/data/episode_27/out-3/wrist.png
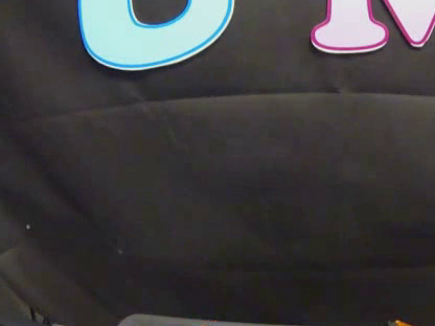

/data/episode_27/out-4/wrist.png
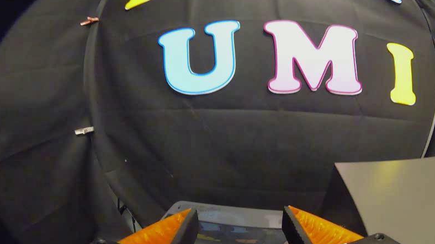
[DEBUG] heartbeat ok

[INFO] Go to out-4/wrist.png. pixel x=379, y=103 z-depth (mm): 473
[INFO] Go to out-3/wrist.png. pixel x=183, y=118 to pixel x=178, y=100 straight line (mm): 36
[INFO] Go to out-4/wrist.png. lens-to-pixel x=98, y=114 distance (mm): 867
